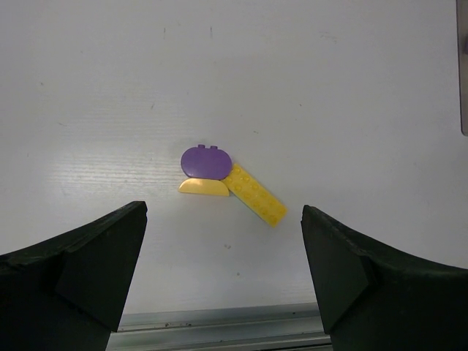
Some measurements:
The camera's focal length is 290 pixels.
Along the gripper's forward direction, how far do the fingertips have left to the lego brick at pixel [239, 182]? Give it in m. about 0.151 m
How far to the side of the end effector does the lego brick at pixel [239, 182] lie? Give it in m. 0.012 m right
